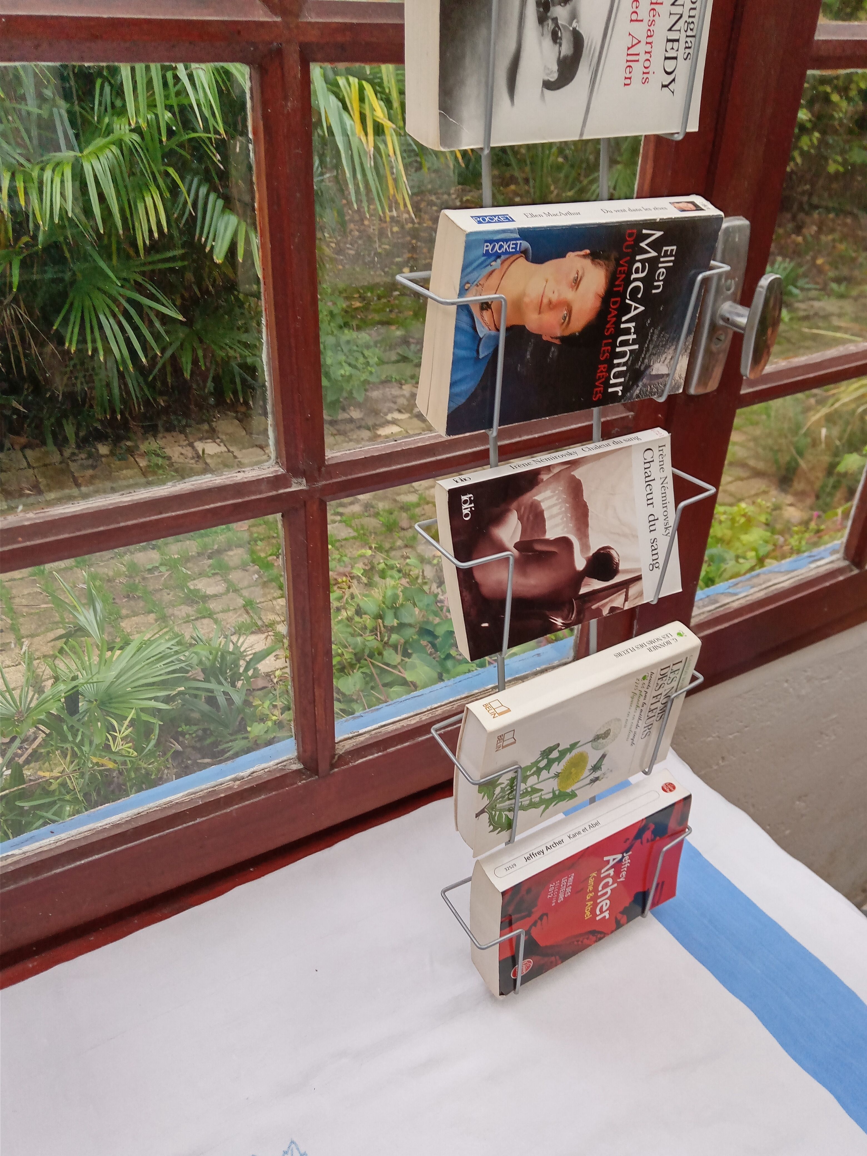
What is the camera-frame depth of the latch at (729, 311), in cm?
74.2
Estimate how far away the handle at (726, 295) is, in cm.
74.2
